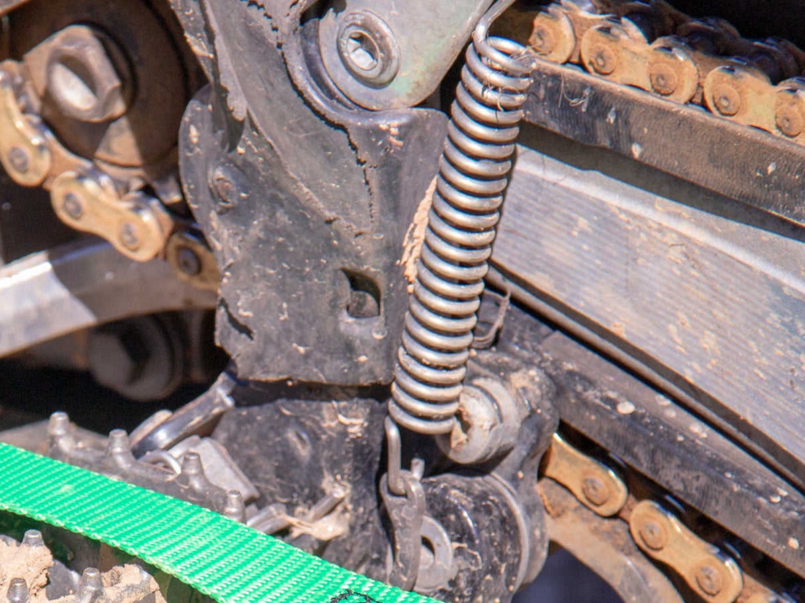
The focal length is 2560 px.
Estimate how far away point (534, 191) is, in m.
0.692
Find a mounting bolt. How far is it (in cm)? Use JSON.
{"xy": [85, 74], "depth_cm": 74.4}
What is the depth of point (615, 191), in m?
0.679
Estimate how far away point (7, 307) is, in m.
0.794
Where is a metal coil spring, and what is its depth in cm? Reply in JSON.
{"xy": [461, 229], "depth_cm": 64.9}
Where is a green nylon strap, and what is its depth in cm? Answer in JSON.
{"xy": [255, 577], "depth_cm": 64.3}
